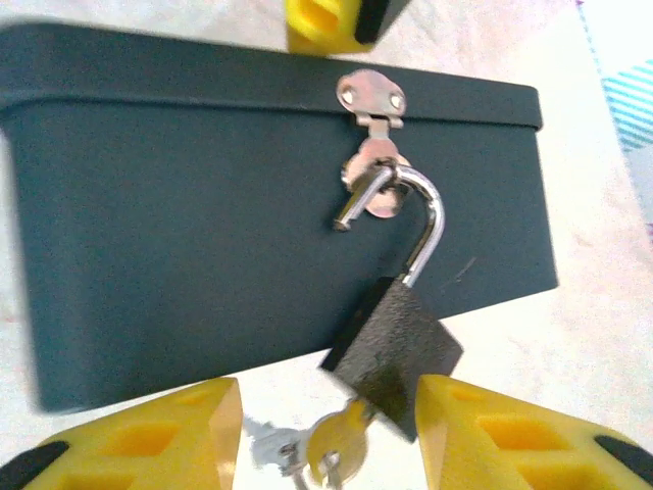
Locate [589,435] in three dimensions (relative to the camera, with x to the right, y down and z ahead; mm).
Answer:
(43, 30, 63)

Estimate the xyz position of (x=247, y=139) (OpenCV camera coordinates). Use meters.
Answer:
(-0.018, -0.026, 0.095)

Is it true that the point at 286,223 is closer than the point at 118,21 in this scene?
Yes

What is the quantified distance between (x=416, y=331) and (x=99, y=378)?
7.2 centimetres

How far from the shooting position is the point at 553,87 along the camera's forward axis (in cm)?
39.0

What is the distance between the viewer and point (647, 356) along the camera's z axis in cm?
41.1

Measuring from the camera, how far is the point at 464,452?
0.063m

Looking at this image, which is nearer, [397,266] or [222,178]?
[222,178]

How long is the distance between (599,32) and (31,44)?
21.55 inches

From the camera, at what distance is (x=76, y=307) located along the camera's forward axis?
3.04 inches

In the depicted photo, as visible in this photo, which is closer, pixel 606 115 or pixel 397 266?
pixel 397 266

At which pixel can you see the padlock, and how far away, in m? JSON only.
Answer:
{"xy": [393, 352], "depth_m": 0.099}

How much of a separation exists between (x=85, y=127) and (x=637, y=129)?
21.30 inches

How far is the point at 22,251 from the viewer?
7.7 cm

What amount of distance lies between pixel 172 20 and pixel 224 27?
29 millimetres

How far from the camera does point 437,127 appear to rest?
12.7cm

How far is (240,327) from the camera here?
9.2 cm

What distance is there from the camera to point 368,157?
0.356 ft

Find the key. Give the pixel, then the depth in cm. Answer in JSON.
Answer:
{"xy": [335, 446], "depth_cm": 9.3}
